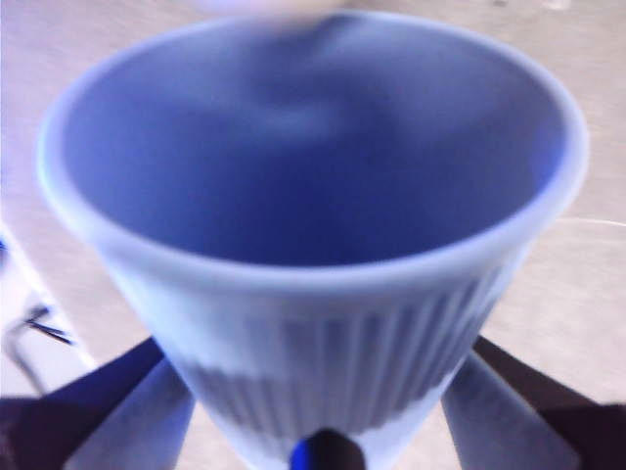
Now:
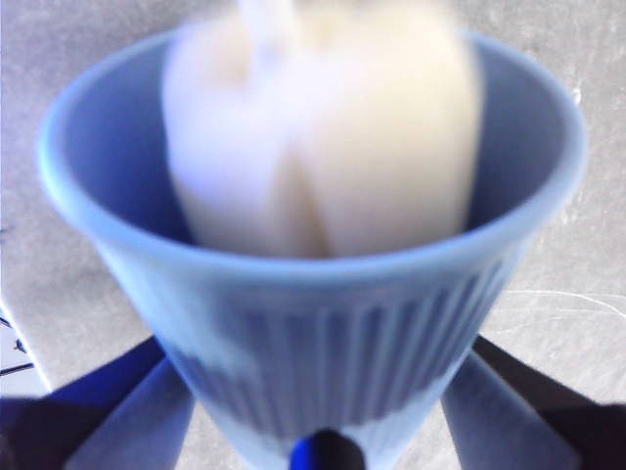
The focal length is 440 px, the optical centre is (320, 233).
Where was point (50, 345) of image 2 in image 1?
[47, 274]
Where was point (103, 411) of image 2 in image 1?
on the gripper
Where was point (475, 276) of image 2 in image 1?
on the gripper
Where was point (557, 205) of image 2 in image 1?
hidden
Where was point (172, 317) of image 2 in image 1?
on the gripper
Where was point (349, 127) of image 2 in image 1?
out of view
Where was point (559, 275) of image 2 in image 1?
[583, 194]
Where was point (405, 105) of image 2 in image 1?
out of view
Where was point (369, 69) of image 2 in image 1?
out of view
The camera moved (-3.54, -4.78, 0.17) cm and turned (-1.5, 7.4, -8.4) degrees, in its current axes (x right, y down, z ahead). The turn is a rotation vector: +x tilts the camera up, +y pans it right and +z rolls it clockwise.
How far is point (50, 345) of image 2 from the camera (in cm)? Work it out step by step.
Match in image 1: (47, 274)
Lens distortion: small
With the camera's turn undone = (47, 274) rotated by (1.5, -7.4, 8.4) degrees = (-41, 217)
Parallax in y = 217 - 345 = -128 px
Pixels from centre = 217 - 233 = -16 px
Depth = (focal length * move down - pixels from centre * move ahead) / parallax = (440 * (-4.78) - (-16) * 0.17) / (-128) = (-2103.2 - (-2.72)) / (-128) = -2100.48 / (-128) = 16.4 cm
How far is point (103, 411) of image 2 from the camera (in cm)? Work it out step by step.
Match in image 1: it moves with the camera, so can't triangulate
Depth ≈ 6.6 cm
